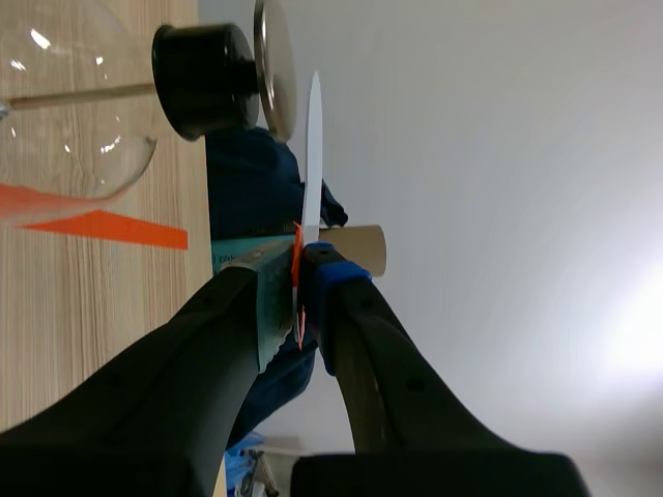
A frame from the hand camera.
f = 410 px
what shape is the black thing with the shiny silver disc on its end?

a short cylinder

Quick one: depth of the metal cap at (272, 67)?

The depth is 129 millimeters.

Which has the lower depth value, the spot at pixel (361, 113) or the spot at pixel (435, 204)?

The spot at pixel (361, 113) is the nearer one.

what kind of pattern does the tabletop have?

light wood grain

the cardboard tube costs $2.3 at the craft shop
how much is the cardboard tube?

the cardboard tube costs $2.3.

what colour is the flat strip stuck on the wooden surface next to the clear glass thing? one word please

orange

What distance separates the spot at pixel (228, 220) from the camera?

It's roughly 513 millimeters from the lens.

